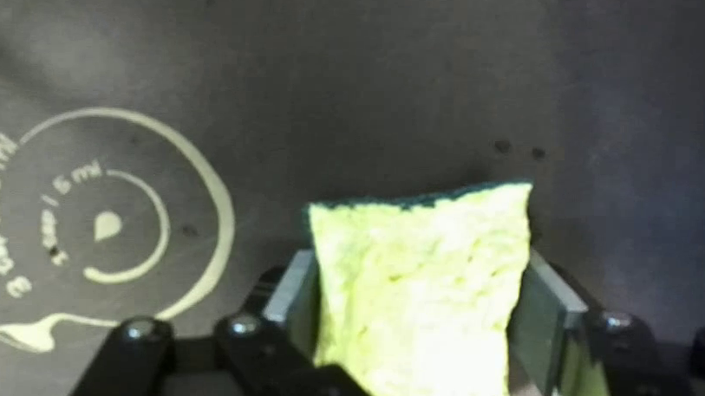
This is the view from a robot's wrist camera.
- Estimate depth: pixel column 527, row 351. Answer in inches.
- Roughly 5.9 inches.
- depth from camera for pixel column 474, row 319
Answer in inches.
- Roughly 6.0 inches.
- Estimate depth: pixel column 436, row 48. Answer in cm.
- Roughly 15.0 centimeters.
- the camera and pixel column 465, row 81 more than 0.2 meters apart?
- No.
